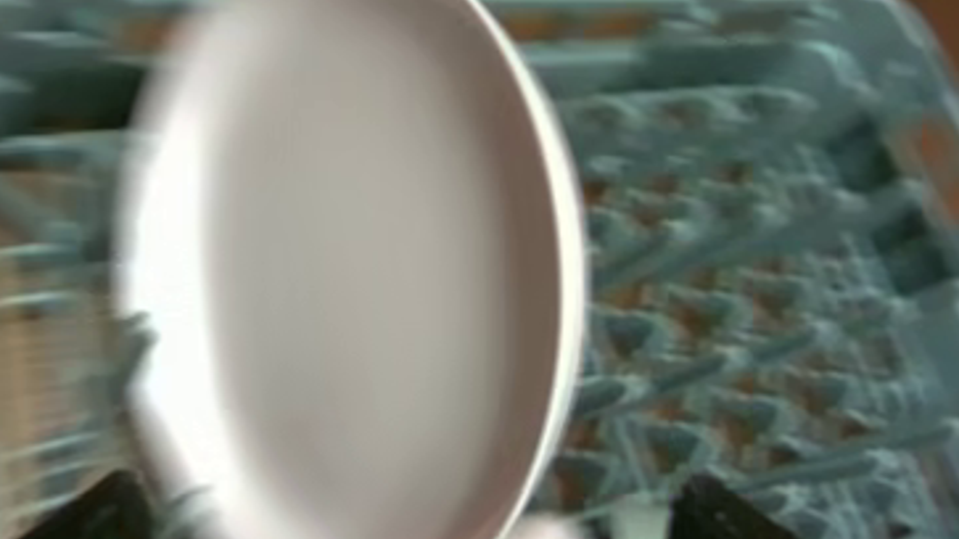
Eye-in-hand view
**Question:** How far ahead of the fingertips, in the direction they point, is the round pale pink plate at [350, 265]?
**Answer:** Approximately 14.7 cm.

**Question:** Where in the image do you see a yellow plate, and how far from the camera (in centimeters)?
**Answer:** Not in view.

**Question:** Do you have the square grey plastic lattice rack in sight? Write 1 for yes and 0 for no.
**Answer:** 1

